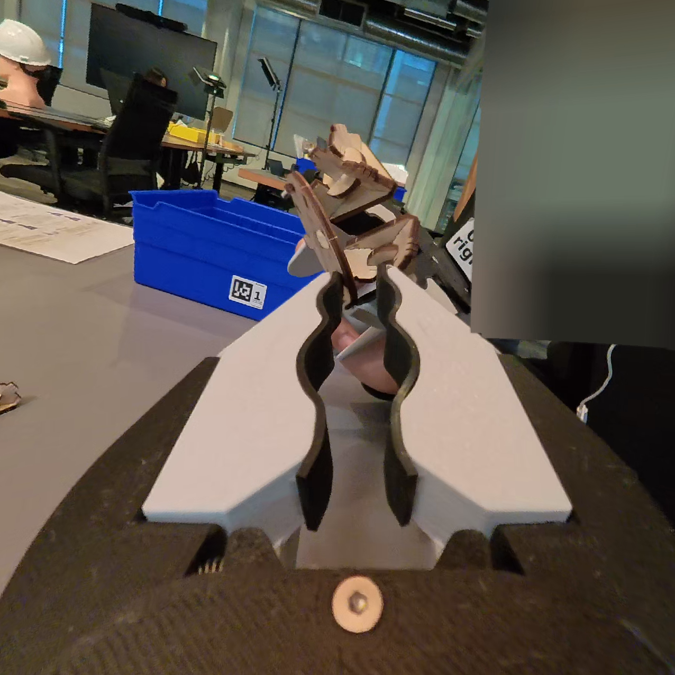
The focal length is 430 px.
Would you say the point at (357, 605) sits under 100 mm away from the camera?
yes
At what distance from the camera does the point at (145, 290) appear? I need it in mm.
It's about 491 mm away.
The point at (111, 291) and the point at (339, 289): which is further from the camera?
The point at (111, 291) is the more distant one.
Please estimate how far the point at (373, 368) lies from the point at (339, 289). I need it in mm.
Roughly 174 mm.
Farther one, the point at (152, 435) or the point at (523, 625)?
The point at (152, 435), I'd say.
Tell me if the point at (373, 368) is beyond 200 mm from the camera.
yes
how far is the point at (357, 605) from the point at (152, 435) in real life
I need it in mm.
About 46 mm, straight-line.
